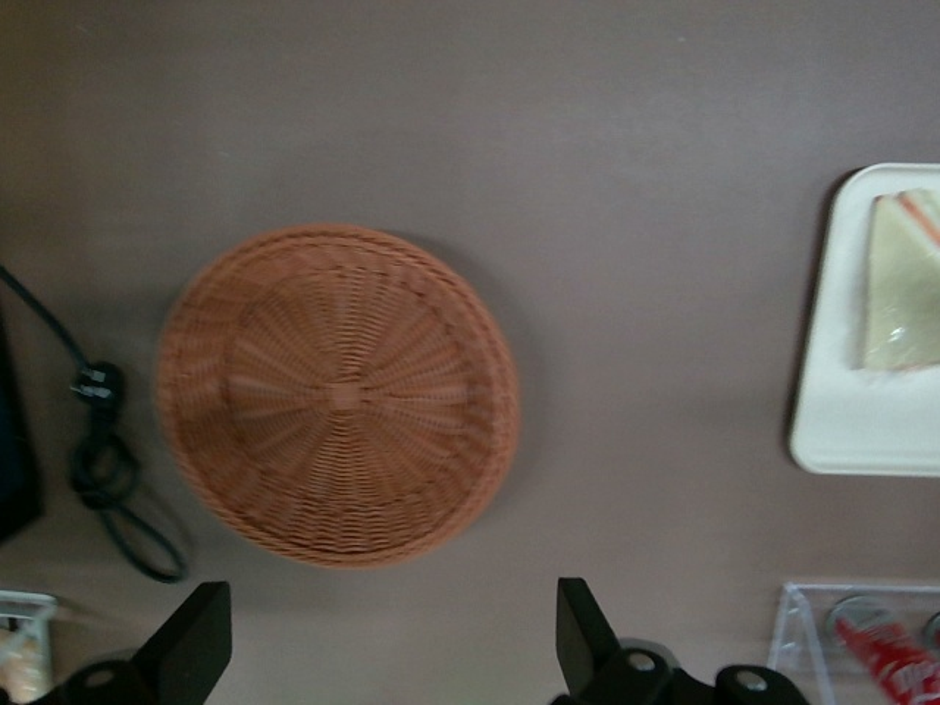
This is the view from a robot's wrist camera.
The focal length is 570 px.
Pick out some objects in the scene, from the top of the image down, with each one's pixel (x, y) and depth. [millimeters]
- wrapped sandwich: [902, 316]; 479 mm
- round wicker basket: [337, 395]; 500 mm
- white tray: [852, 419]; 507 mm
- black coiled cable: [103, 472]; 535 mm
- black box: [19, 482]; 510 mm
- clear plastic bin: [802, 649]; 571 mm
- red soda can: [904, 670]; 489 mm

